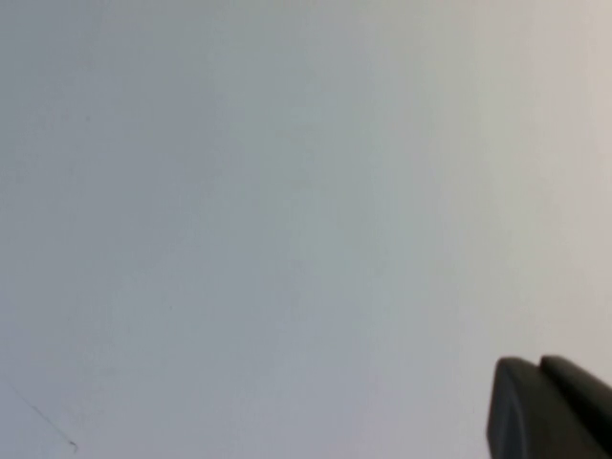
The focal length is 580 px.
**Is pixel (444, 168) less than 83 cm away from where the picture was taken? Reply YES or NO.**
YES

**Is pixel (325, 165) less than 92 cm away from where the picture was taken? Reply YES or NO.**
YES

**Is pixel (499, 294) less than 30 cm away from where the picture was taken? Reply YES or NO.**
NO

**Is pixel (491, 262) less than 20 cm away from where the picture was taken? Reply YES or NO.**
NO

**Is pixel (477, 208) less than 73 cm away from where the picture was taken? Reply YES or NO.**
YES

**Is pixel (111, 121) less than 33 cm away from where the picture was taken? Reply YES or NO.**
NO

